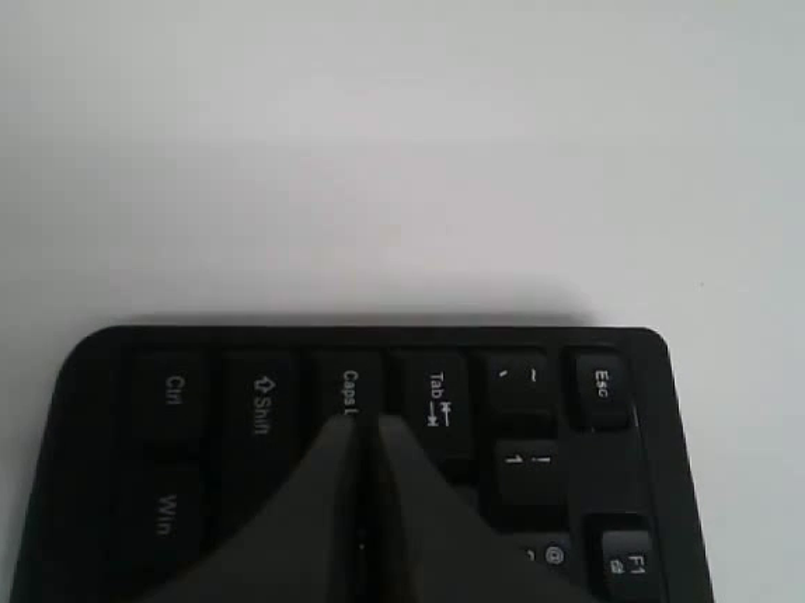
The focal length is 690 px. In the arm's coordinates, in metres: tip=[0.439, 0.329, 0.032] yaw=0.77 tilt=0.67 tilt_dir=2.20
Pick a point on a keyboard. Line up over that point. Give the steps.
Keyboard: pixel (180, 427)
Spot straight below the gripper: (336, 508)
Error right in the picture ~ -0.035 m
Error up in the picture ~ 0.016 m
Picture right, in the arm's axes = (cos(yaw), sin(yaw)) = (cos(0.77), sin(0.77)) = (0.718, 0.696)
Picture up, in the arm's axes = (-sin(yaw), cos(yaw)) = (-0.696, 0.718)
Move = error right * picture right + error up * picture up = -0.035 * (0.718, 0.696) + 0.016 * (-0.696, 0.718) = (-0.036, -0.013) m
New position = tip + move = (0.439, 0.329) + (-0.036, -0.013) = (0.403, 0.316) m
Distance to move = sqrt((-0.036)**2 + (-0.013)**2) = 0.038 m
Already lined up (within 0.02 m)? 0.038 >= 0.02, so no
